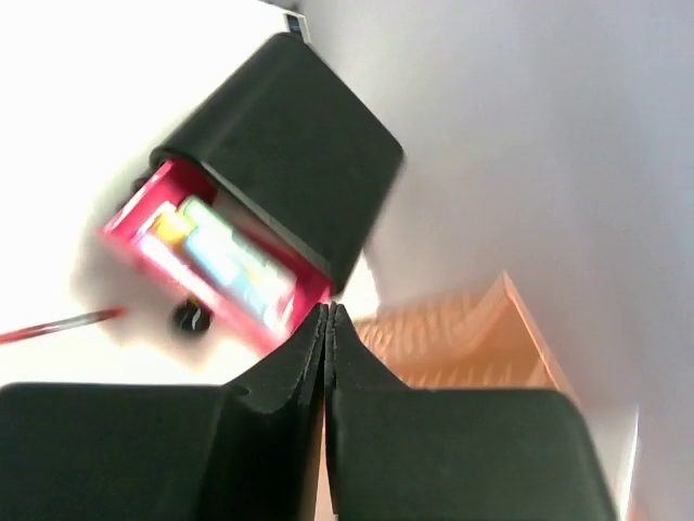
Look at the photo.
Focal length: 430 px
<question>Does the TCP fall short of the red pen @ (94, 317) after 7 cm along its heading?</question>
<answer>Yes</answer>
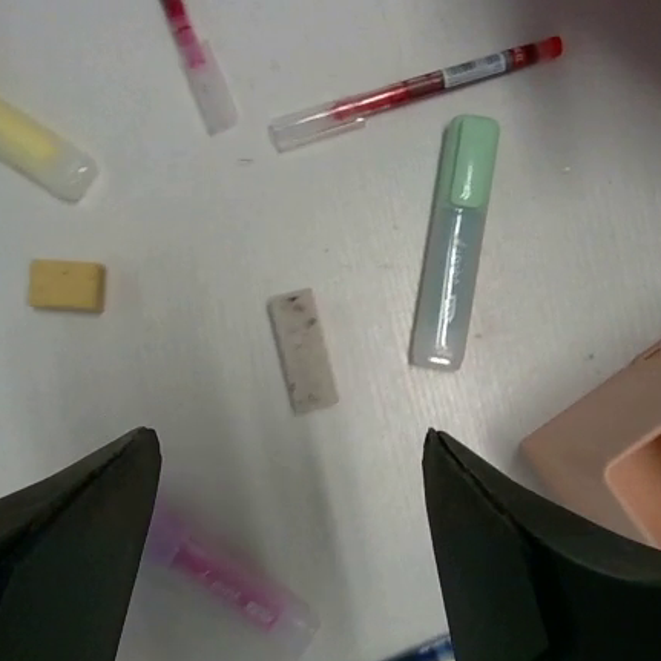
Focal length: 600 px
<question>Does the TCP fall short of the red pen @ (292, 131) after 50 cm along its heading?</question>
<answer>No</answer>
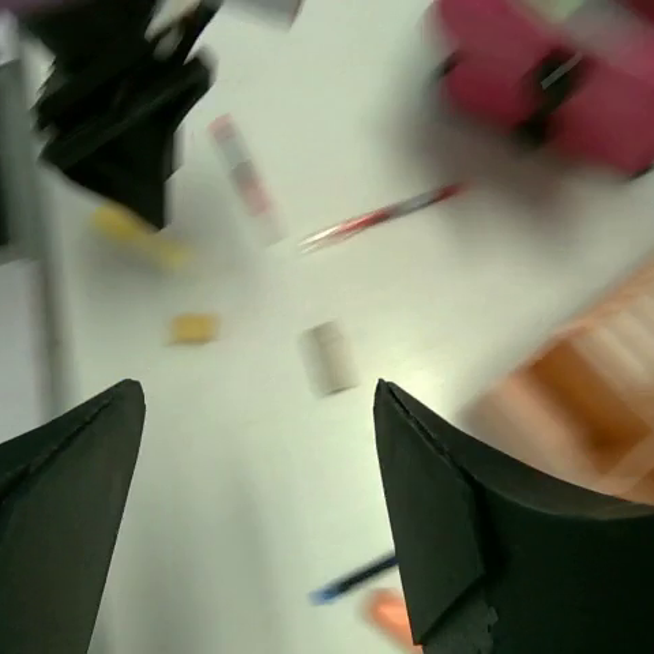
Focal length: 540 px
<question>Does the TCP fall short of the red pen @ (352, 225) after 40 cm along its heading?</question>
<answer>No</answer>
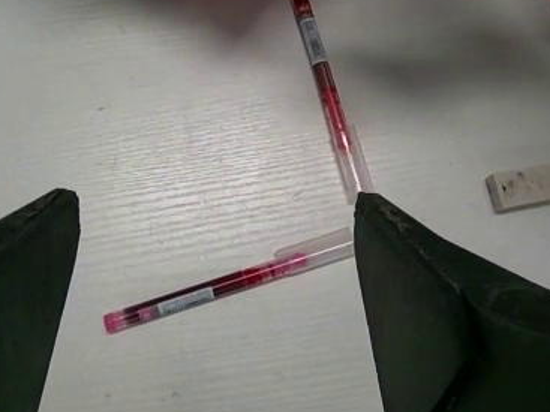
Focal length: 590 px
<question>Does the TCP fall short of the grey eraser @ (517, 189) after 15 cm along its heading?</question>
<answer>No</answer>
